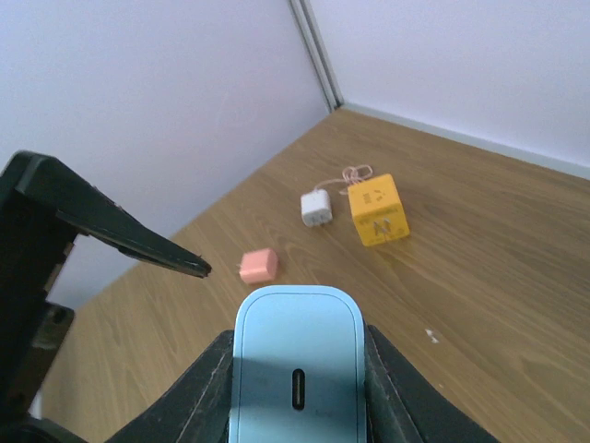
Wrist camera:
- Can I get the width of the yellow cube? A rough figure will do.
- 6 cm
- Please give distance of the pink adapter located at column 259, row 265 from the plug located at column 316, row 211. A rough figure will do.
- 11 cm
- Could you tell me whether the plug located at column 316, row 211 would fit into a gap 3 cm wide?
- no
